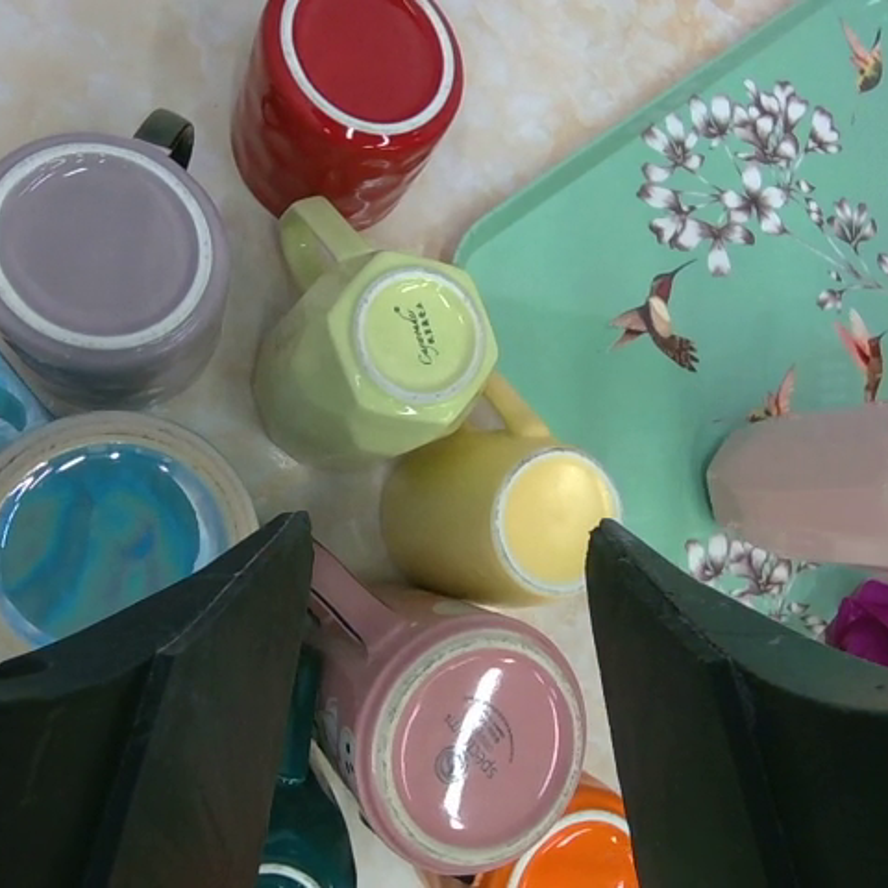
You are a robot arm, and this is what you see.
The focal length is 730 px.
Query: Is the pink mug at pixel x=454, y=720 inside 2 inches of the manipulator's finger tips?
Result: No
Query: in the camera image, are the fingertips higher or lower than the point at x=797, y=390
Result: The fingertips are lower in the camera image.
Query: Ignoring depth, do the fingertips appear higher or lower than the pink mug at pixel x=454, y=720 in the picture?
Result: In the picture, the fingertips appear higher than the pink mug at pixel x=454, y=720.
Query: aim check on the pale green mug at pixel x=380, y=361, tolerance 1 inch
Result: No
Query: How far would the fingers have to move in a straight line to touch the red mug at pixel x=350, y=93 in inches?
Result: Around 7.9 inches to the red mug at pixel x=350, y=93.
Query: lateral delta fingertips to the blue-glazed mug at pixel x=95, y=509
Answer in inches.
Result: Probably 4.0 inches left.
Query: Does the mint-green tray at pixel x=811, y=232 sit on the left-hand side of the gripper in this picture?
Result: No
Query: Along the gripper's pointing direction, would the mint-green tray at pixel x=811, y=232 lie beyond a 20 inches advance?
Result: No
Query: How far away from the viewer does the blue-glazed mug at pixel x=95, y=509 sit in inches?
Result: It's about 8.1 inches away.
